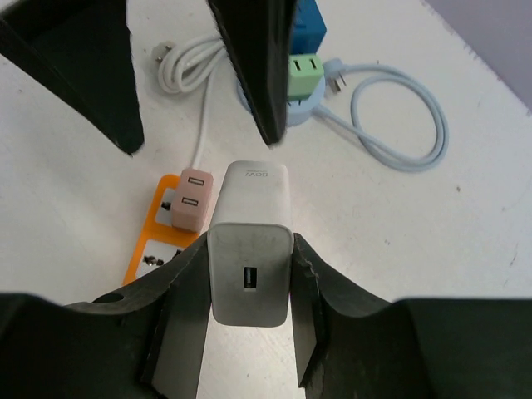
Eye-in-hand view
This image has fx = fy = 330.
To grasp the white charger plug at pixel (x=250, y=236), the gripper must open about 31 millimeters.
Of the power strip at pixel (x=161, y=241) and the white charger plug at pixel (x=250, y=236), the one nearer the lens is the white charger plug.
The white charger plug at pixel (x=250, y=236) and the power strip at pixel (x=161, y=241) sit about 182 millimeters from each other.
